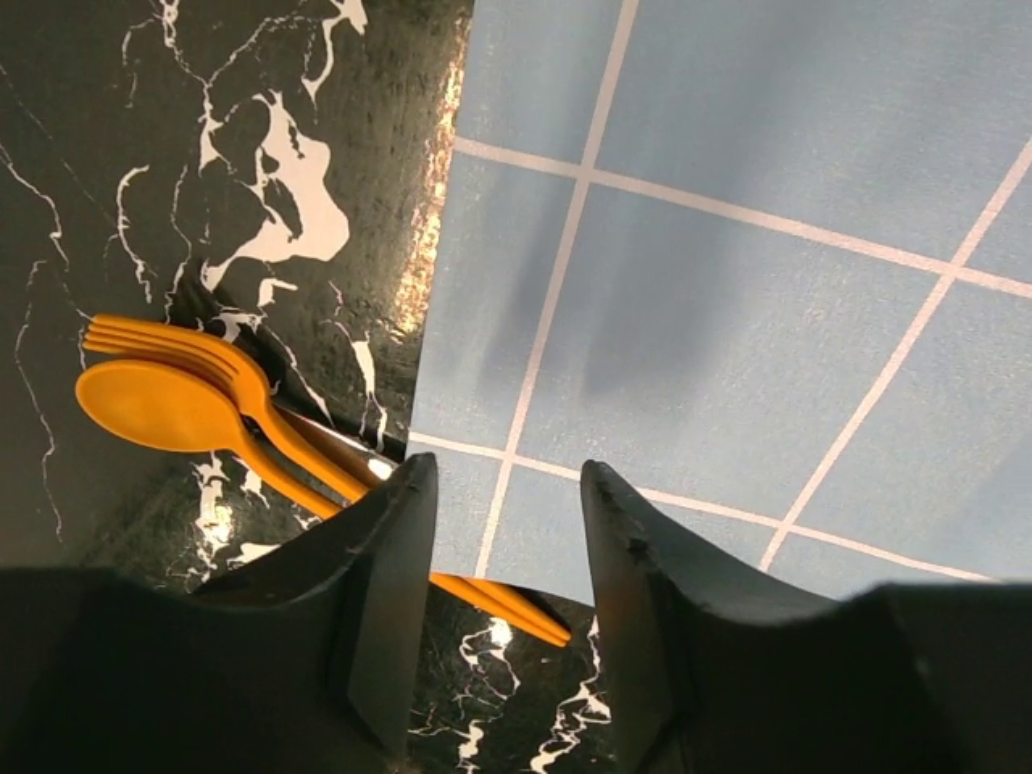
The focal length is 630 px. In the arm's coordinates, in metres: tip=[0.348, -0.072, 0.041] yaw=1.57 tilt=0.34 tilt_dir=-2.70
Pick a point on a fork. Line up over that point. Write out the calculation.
Fork: at (199, 353)
Where the gripper would land: (527, 407)
Error right in the picture ≈ -0.092 m
Error up in the picture ≈ 0.011 m
Picture right, in the arm's axes = (cos(yaw), sin(yaw)) = (cos(1.57), sin(1.57)) = (0.001, 1.000)
Picture up, in the arm's axes = (-sin(yaw), cos(yaw)) = (-1.000, 0.001)
Move = error right × picture right + error up × picture up = -0.092 × (0.001, 1.000) + 0.011 × (-1.000, 0.001) = (-0.011, -0.092) m
Goal = tip + move = (0.348, -0.072) + (-0.011, -0.092) = (0.337, -0.164) m
Distance to move = √((-0.011)² + (-0.092)²) = 0.093 m
Lined up before the move (within 0.02 m)? 0.093 ≥ 0.02, so no
